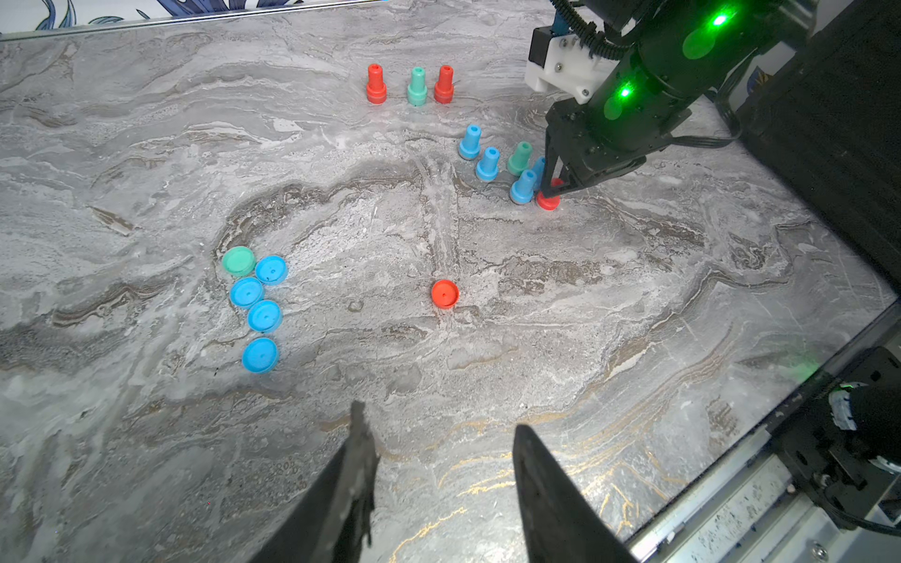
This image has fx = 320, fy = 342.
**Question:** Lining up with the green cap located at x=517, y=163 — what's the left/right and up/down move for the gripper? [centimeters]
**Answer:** 8.7 to the right, 2.0 up

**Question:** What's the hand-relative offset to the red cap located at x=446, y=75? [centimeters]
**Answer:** 0.3 to the right, 10.8 up, 40.4 forward

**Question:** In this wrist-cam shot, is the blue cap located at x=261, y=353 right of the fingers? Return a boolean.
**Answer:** False

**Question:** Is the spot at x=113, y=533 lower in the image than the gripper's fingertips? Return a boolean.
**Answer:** True

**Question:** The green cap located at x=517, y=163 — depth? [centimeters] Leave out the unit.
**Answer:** 37.3

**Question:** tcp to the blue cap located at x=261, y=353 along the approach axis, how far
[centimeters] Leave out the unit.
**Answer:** 13.8

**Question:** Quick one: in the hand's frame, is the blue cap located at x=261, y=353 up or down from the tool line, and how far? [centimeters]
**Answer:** 8.9 down

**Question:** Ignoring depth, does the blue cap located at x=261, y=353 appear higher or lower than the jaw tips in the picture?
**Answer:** Higher

